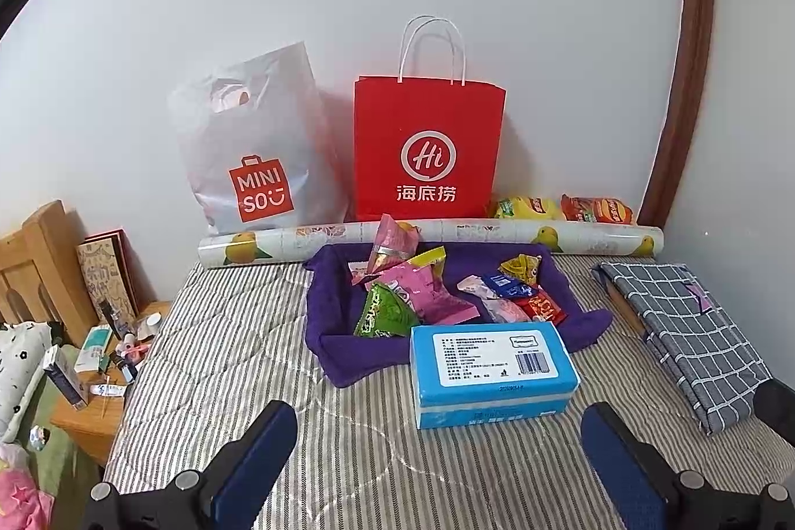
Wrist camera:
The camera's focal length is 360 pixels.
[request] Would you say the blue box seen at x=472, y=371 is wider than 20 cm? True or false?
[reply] false
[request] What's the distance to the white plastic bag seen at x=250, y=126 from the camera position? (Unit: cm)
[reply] roughly 39.2 cm
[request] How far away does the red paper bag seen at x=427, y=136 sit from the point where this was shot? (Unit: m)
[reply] roughly 0.492 m
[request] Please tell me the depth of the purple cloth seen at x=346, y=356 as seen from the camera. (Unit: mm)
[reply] roughly 362 mm
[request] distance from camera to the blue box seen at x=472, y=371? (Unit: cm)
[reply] roughly 31.8 cm
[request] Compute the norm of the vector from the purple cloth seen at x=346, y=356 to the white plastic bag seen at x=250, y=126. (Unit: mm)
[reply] roughly 341 mm
